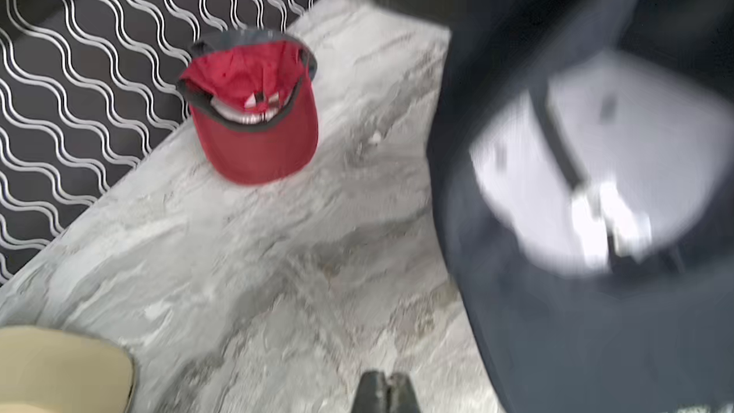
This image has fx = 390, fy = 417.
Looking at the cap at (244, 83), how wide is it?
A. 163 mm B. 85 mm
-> A.
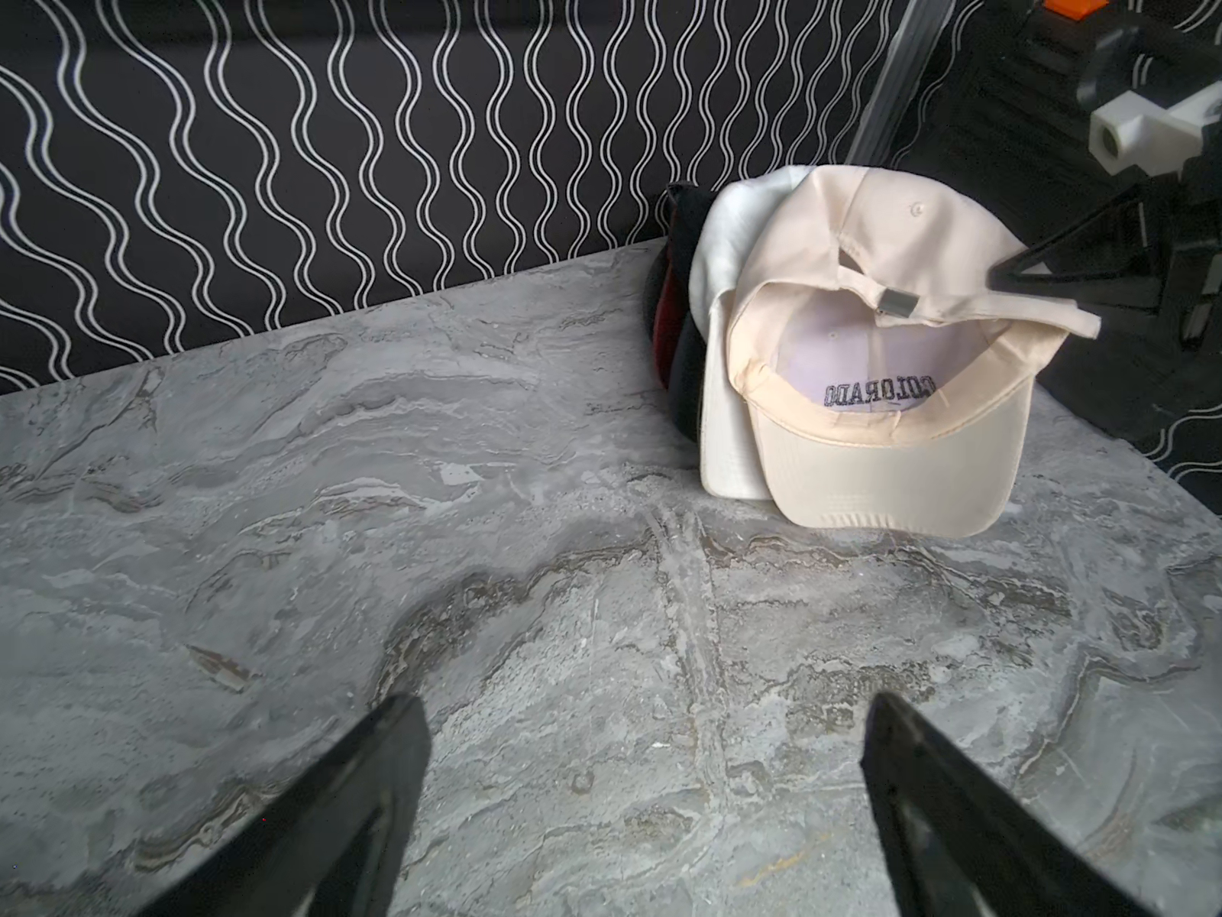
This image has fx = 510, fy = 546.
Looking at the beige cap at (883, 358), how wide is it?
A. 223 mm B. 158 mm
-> A.
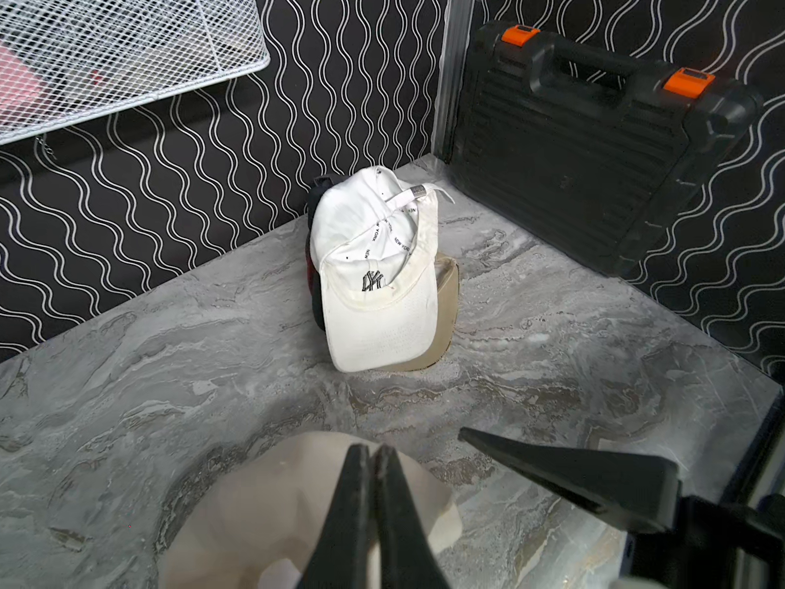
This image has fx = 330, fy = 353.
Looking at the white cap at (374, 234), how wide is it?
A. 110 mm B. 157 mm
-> B.
